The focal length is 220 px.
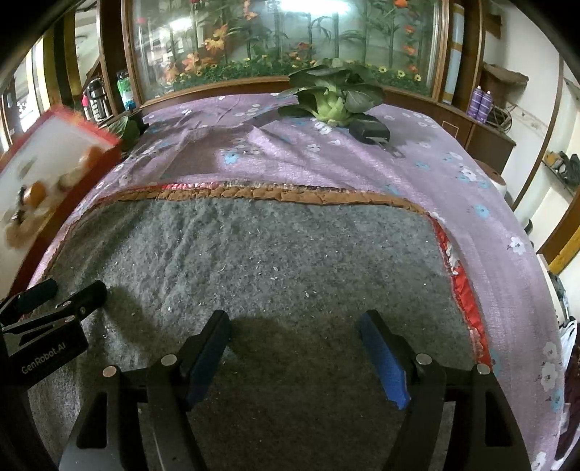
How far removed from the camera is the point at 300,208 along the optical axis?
17.2 cm

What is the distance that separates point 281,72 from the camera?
899mm

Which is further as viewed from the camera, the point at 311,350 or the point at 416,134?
the point at 416,134

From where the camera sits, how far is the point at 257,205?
176 millimetres

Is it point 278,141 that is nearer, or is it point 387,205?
point 387,205

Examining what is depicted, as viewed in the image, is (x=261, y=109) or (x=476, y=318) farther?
(x=261, y=109)

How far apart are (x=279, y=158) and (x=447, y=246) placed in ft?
0.644

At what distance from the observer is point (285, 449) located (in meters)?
0.077

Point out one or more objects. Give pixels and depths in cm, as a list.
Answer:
- purple flowered cloth [326, 159]: 23.1 cm
- green leafy vegetable [334, 98]: 27.7 cm

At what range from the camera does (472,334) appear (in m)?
0.104

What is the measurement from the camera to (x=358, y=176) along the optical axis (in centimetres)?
21.1

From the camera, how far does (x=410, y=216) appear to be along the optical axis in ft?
0.516

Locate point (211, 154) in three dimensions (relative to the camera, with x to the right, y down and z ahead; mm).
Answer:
(-102, -131, 250)

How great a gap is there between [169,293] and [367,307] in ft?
0.411

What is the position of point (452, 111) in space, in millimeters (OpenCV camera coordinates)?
(915, -839, 821)

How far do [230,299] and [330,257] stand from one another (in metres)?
0.069

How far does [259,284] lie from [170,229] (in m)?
0.095

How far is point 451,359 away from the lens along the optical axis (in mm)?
97
